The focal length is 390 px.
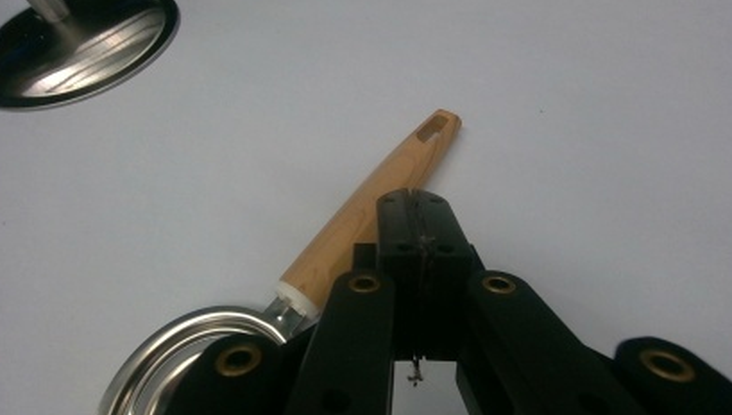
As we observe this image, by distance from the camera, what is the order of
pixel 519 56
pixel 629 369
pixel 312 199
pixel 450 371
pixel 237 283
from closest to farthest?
pixel 629 369 → pixel 450 371 → pixel 237 283 → pixel 312 199 → pixel 519 56

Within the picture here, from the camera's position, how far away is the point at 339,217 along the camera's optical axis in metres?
0.160

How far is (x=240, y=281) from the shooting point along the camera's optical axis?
16.9 cm

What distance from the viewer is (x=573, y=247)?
0.539 feet

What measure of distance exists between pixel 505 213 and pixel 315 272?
90mm

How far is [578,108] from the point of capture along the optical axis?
207 mm

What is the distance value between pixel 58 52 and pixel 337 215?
249mm

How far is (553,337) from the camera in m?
0.061

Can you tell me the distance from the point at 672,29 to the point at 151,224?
0.320m

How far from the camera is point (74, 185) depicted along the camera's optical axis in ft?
0.679

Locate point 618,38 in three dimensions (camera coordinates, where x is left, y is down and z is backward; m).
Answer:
(-0.155, -0.104, -0.236)

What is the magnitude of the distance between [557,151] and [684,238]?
6.5 centimetres

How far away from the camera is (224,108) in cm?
23.0

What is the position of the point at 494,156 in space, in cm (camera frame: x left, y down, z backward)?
(-6.4, -2.6, -19.4)

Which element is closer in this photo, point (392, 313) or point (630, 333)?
point (392, 313)

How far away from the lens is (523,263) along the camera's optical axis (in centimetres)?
16.2

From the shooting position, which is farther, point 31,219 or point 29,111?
point 29,111

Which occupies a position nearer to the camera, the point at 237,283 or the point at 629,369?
the point at 629,369

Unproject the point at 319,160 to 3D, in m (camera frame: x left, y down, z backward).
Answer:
(0.024, -0.025, -0.202)

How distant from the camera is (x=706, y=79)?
211 millimetres

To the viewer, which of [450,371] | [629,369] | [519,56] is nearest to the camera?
[629,369]

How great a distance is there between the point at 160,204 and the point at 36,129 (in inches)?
4.41

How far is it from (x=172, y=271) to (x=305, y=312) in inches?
2.78
